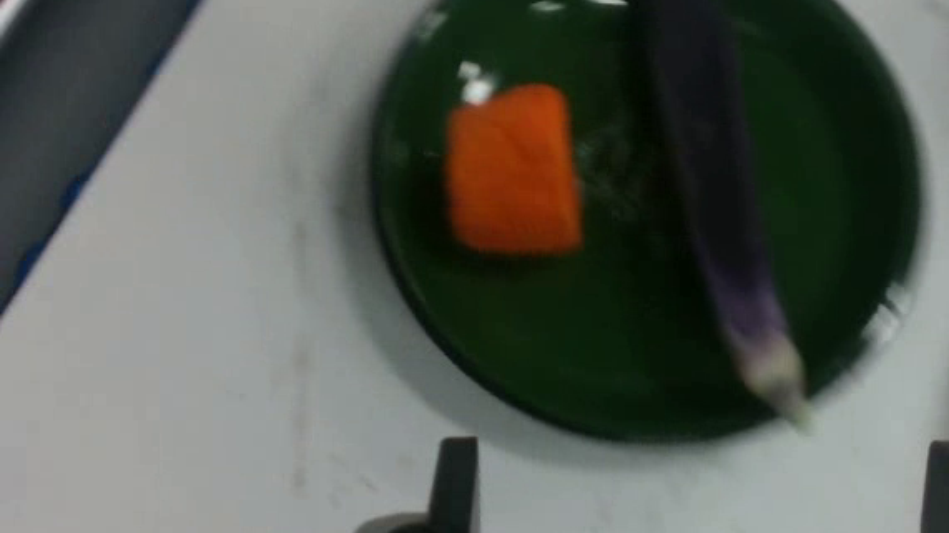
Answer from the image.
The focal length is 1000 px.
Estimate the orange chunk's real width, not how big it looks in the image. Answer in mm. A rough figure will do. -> The physical width of the orange chunk comes out to 48 mm.
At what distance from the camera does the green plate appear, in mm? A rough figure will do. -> The distance from the camera to the green plate is 388 mm.
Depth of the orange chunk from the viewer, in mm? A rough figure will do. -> Measured from the camera, the orange chunk is 370 mm away.
